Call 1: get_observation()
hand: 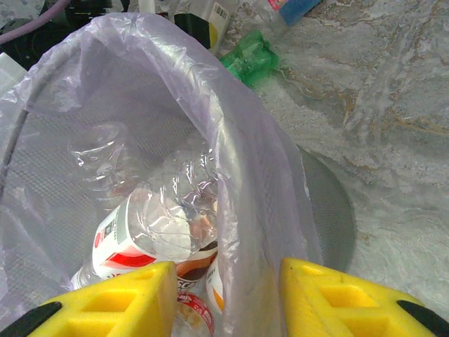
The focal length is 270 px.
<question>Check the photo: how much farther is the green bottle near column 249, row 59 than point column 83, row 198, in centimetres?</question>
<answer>11.4 centimeters</answer>
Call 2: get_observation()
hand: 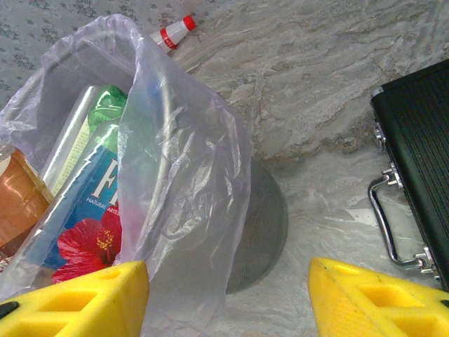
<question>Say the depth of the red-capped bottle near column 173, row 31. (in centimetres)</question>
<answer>64.0 centimeters</answer>
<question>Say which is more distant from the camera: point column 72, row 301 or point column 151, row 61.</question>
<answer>Point column 151, row 61</answer>
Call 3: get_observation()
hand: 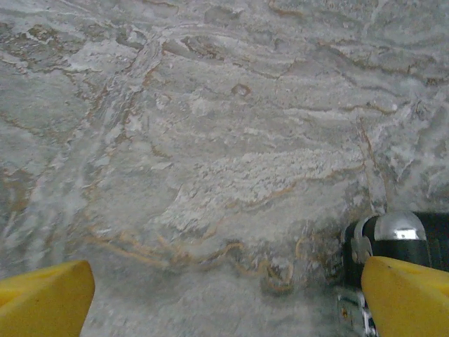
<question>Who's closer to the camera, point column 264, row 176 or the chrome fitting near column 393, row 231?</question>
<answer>The chrome fitting near column 393, row 231</answer>
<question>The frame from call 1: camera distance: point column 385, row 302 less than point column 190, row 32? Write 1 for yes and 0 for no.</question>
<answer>1</answer>
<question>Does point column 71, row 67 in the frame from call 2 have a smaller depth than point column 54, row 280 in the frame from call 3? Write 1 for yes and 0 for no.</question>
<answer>0</answer>
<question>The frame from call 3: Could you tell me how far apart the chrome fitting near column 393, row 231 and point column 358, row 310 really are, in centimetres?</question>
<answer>4.4 centimeters</answer>
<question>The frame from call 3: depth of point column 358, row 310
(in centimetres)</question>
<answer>13.6 centimeters</answer>
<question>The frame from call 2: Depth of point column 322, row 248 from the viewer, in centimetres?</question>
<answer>35.4 centimeters</answer>
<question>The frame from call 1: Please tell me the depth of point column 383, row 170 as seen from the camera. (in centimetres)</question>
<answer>30.9 centimeters</answer>
